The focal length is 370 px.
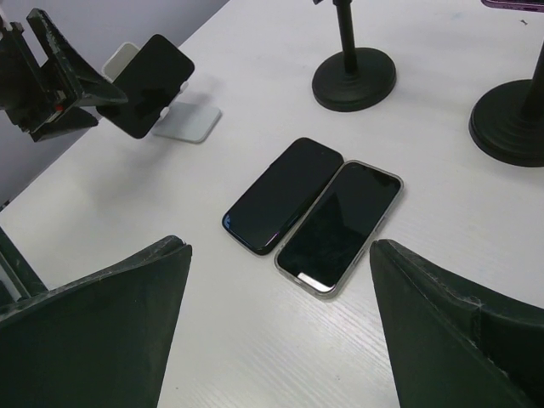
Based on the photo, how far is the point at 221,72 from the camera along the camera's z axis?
607 millimetres

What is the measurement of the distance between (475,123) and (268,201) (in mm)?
240

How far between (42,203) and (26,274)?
0.122 meters

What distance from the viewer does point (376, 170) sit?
39.6 centimetres

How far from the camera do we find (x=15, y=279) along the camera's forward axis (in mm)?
498

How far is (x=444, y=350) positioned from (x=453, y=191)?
32.0cm

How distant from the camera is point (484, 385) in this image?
0.214ft

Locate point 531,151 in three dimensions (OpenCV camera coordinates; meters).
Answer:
(0.253, -0.051, 0.345)

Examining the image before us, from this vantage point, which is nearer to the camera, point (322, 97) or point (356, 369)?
point (356, 369)

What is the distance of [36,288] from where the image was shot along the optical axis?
477mm

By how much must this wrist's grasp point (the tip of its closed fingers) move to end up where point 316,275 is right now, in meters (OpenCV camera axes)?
(0.041, 0.052, 0.205)

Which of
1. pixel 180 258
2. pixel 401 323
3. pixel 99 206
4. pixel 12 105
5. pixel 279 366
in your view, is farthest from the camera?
pixel 99 206

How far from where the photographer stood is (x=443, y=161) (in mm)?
385

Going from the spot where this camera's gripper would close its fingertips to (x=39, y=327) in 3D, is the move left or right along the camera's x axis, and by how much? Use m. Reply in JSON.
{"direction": "left", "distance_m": 0.041}

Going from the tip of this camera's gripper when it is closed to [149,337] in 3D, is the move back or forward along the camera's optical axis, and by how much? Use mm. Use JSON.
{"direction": "back", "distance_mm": 42}

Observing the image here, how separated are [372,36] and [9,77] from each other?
45.6 cm

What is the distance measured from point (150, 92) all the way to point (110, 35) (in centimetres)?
25.4

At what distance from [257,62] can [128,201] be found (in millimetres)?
295

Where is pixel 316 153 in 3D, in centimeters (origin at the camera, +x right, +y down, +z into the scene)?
(5.4, -6.0, 43.4)

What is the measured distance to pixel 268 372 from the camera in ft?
1.079

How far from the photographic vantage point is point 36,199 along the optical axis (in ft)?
1.908

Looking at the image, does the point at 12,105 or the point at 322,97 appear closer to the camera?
the point at 12,105

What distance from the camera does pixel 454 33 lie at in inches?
19.09

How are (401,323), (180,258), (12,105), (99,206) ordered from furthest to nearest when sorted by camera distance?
1. (99,206)
2. (12,105)
3. (180,258)
4. (401,323)

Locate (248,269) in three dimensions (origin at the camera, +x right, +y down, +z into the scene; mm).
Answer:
(-24, 70, 391)

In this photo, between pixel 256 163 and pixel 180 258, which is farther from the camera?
pixel 256 163

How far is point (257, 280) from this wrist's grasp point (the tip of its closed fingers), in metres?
0.240
